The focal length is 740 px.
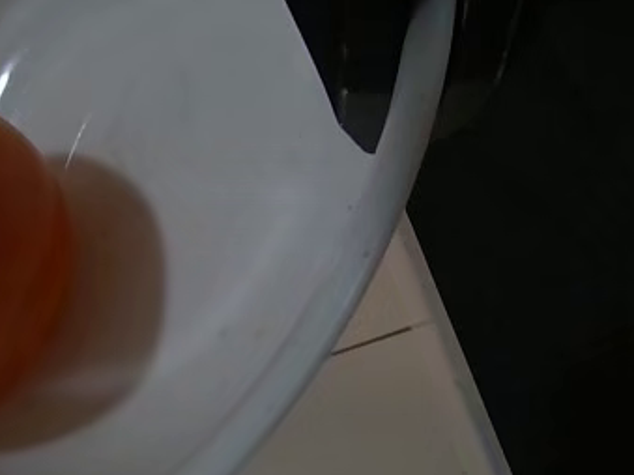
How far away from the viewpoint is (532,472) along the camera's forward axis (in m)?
0.564

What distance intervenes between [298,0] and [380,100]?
14 mm

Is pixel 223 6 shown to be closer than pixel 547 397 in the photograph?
Yes

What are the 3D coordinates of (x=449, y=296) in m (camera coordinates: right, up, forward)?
(0.117, -0.052, 0.649)

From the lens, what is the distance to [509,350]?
618mm

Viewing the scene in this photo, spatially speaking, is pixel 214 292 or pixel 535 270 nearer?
pixel 214 292

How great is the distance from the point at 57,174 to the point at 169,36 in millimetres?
37

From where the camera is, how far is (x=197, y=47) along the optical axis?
14.7 cm

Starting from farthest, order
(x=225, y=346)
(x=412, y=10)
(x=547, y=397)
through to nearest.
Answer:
(x=547, y=397), (x=225, y=346), (x=412, y=10)

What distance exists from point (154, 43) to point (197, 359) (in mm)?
66

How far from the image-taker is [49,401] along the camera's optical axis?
0.138 metres

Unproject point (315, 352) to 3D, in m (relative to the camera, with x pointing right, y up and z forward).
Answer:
(0.000, -0.012, 0.078)

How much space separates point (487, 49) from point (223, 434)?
0.050 metres

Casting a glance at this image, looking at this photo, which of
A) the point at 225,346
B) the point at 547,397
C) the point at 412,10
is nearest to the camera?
the point at 412,10

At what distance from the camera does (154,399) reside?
0.132 m

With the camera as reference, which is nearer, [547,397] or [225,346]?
[225,346]

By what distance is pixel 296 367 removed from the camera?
7.9 cm

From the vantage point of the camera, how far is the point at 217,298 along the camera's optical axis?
13.2 cm

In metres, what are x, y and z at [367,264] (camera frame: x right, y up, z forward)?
(0.005, -0.003, 0.076)

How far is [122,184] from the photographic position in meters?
0.147

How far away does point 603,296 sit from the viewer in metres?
0.628

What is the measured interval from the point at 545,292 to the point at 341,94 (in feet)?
1.948

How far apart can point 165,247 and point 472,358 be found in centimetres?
51.4
